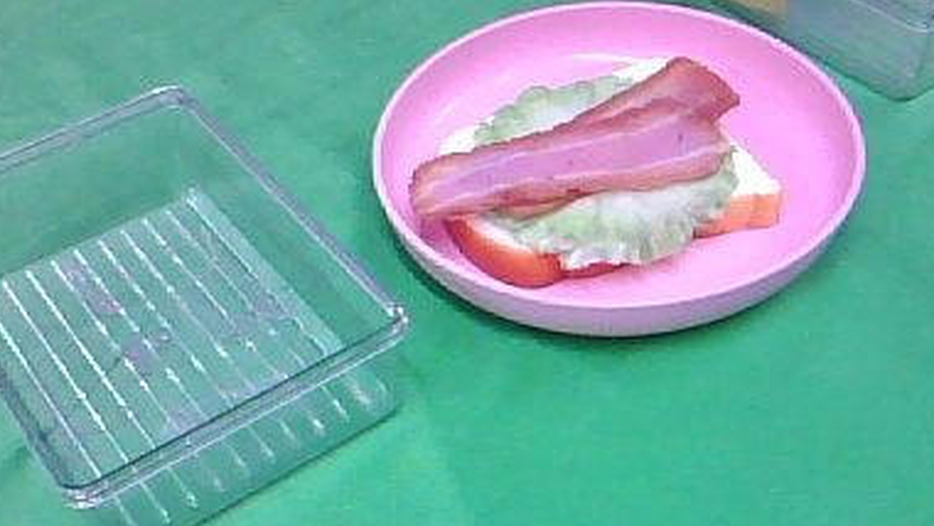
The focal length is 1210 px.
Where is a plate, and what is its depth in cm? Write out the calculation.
Location: (792, 119)
Opposite edges: (374, 168), (863, 168)
Apparent span = 863 - 374 = 489 px
True span ≈ 20.6 cm
Depth = focal length × true span / apparent span = 1210 × 20.6 / 489 = 51.0 cm
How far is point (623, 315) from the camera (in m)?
0.47
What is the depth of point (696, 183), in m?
0.51
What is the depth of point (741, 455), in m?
0.45
